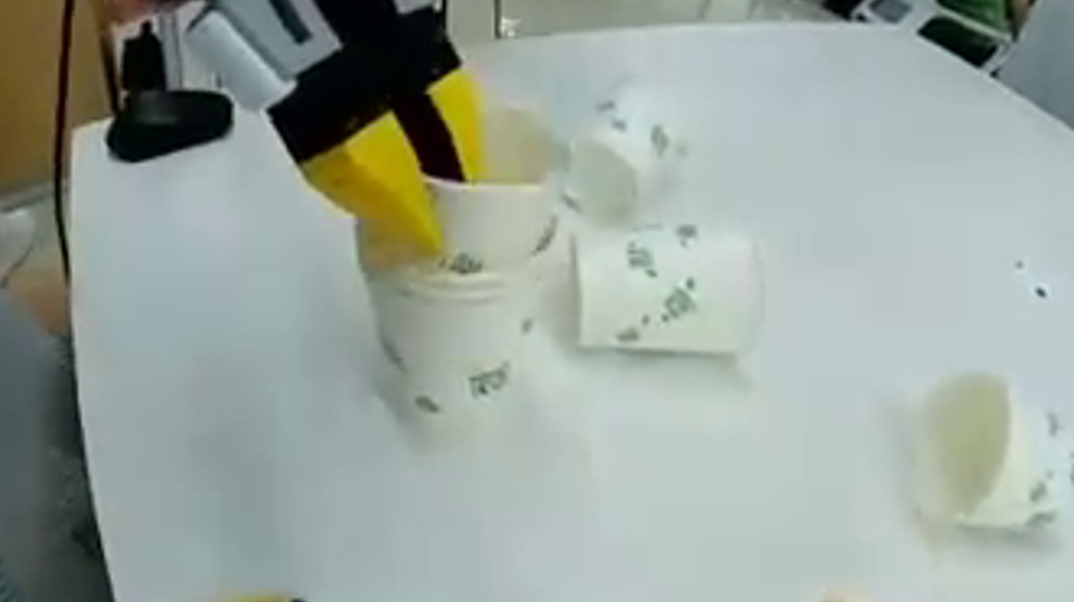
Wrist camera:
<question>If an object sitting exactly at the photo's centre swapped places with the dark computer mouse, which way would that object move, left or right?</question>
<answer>left</answer>
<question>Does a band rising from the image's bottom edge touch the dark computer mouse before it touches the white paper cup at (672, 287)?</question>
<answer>no</answer>
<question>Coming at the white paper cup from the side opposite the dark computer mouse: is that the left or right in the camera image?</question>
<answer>right</answer>
